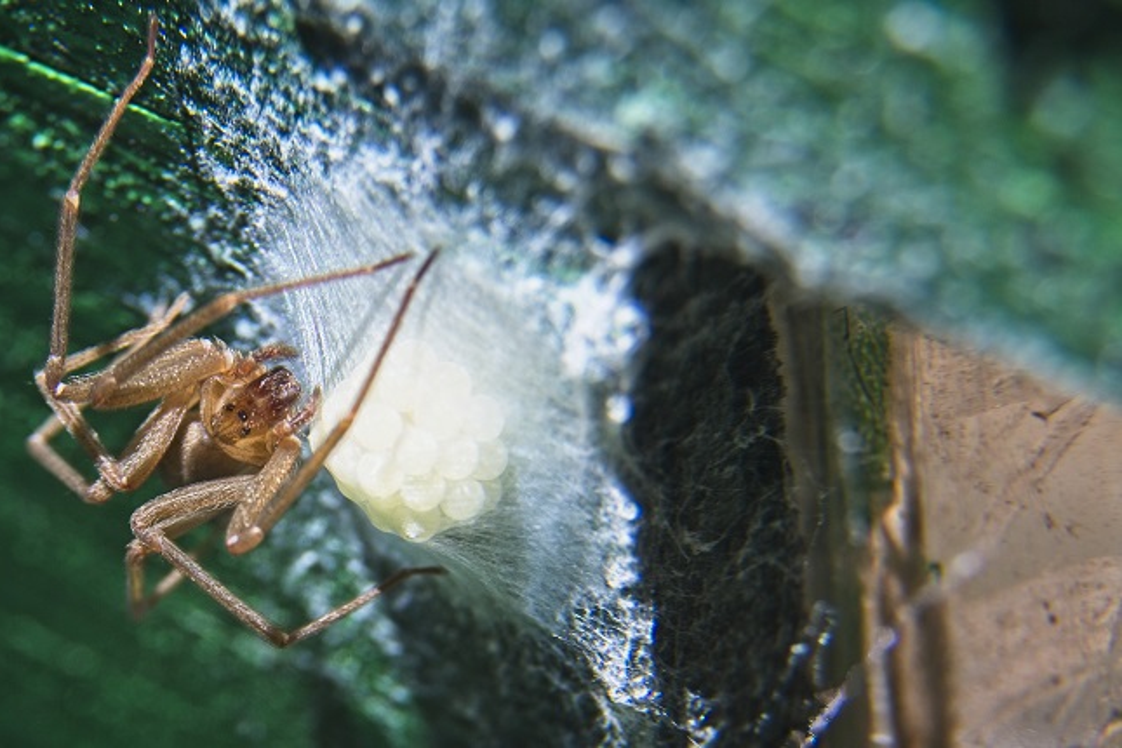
Measured from the camera, the cluster of eggs is 0.026 meters away.
Looking through the camera, the spot at [44, 153] is about 0.031 meters away.
The spot at [870, 618] has a depth from the camera of 0.025 meters.
The Euclidean distance from the spider at [190, 418] to the cluster of eggs at [416, 444] measures 0.011 meters.
The spider at [190, 418] lies at roughly 0.035 meters from the camera.
The distance between the camera and the spot at [1028, 242] comes out to 0.019 meters.
From the viewpoint of this photo, the spot at [766, 364] is 0.023 meters away.
